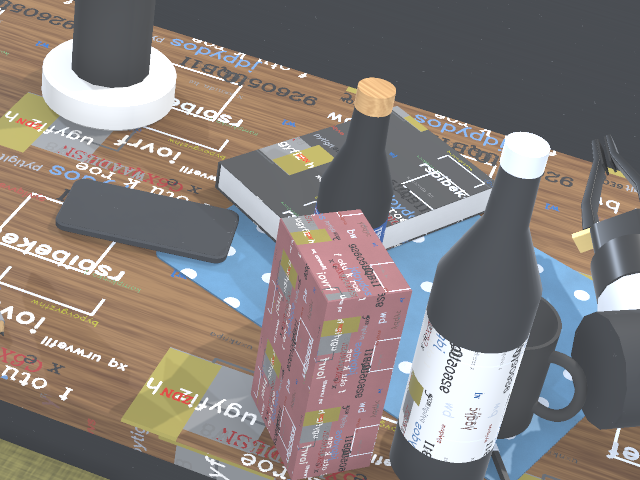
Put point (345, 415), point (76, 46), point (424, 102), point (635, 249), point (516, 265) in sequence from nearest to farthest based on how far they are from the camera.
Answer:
point (516, 265)
point (345, 415)
point (635, 249)
point (76, 46)
point (424, 102)

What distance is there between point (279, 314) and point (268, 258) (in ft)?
0.747

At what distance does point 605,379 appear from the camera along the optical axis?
111.9 cm

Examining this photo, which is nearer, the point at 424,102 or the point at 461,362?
the point at 461,362

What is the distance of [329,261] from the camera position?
1.025 metres

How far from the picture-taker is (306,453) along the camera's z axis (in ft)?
3.552

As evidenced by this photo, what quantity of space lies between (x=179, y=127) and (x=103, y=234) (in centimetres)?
20.6

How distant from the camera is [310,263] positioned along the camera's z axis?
3.346 feet

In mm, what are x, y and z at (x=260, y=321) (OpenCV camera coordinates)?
(-51, 69, 1235)

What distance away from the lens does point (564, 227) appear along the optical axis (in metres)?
1.416

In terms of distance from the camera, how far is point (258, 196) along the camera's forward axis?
1326 millimetres

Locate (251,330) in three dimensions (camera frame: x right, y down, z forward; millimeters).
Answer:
(-58, 77, 1227)

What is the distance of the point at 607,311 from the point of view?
1132 mm

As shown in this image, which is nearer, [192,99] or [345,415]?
[345,415]

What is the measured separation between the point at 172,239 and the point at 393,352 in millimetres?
317

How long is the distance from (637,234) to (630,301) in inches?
2.98

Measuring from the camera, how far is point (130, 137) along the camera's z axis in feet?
4.681
